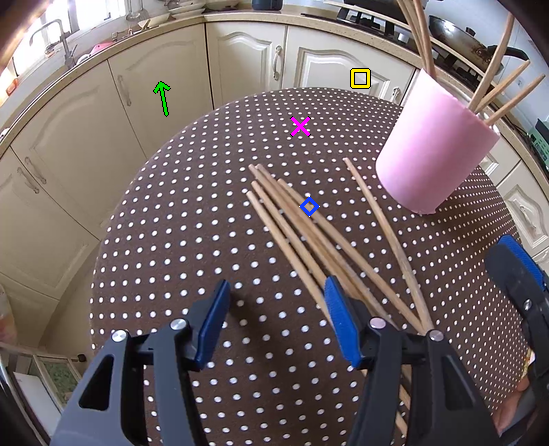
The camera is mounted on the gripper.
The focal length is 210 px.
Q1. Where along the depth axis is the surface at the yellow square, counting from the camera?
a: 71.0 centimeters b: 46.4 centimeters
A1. b: 46.4 centimeters

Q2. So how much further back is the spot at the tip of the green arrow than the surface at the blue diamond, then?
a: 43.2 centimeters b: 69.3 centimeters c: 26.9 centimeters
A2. a: 43.2 centimeters

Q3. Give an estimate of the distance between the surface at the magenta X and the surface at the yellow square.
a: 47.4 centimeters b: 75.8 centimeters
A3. a: 47.4 centimeters

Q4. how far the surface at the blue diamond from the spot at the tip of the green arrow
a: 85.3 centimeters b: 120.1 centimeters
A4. a: 85.3 centimeters

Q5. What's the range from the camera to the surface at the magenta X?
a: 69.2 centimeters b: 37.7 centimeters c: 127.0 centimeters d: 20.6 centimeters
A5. d: 20.6 centimeters

